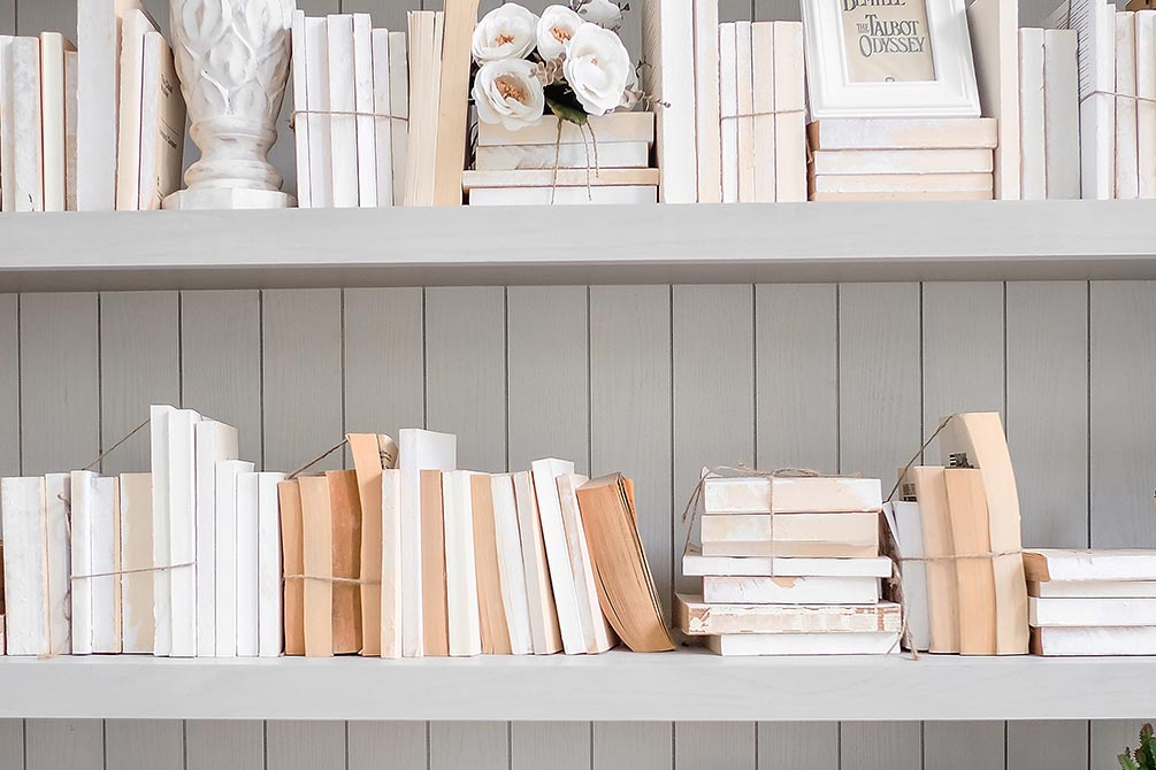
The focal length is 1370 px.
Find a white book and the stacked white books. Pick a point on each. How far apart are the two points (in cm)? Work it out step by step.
White book: at (205, 528), depth ≈ 150.1 cm
Stacked white books: at (789, 567), depth ≈ 150.0 cm
Offset across the image ≈ 64.3 cm
Depth offset = 150.1 − 150.0 = 0.1 cm
Total distance = √(offset across the image² + depth offset²) = √(64.3² + 0.1²) = 64.3 cm
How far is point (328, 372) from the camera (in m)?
1.771
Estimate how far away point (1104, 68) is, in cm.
148.5
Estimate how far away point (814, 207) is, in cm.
144.5
